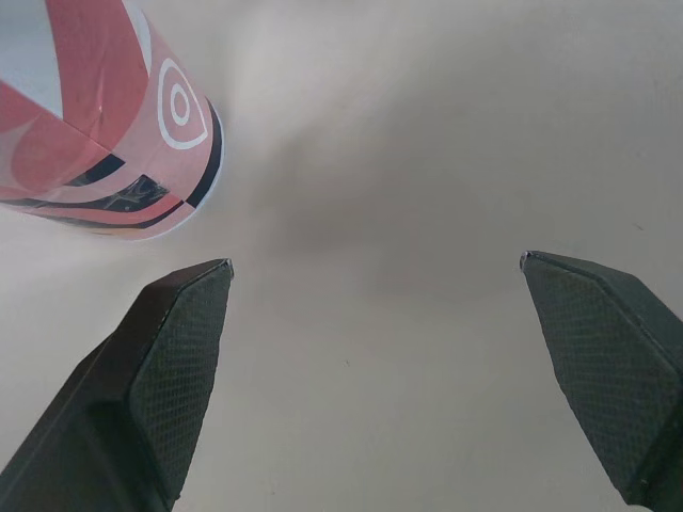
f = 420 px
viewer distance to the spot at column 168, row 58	11.6 cm
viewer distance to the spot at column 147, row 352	6.1 cm
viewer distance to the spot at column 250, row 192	14.5 cm
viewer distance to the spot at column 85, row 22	8.3 cm
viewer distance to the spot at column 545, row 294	9.3 cm
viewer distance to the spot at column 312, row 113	15.1 cm
